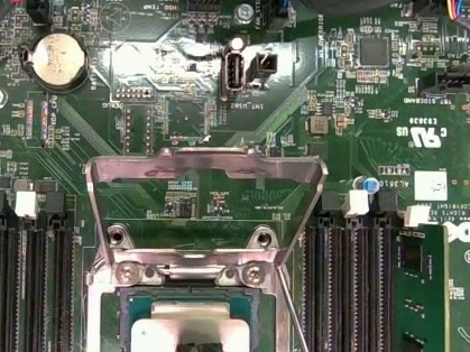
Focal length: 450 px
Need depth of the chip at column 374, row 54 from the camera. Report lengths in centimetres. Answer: roughly 17.7 cm
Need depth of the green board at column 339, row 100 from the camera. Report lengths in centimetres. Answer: roughly 17.6 cm
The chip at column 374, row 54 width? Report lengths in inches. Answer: roughly 0.5 in
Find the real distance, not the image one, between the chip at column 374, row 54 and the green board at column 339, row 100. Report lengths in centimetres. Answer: roughly 2.4 cm
